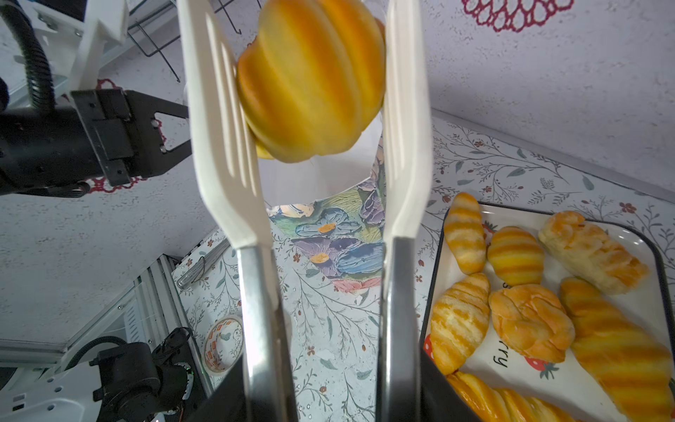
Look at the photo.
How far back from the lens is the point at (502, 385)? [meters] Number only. 0.310
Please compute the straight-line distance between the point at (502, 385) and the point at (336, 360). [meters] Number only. 0.230
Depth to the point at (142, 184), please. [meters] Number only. 0.518
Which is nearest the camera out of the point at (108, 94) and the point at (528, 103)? point at (108, 94)
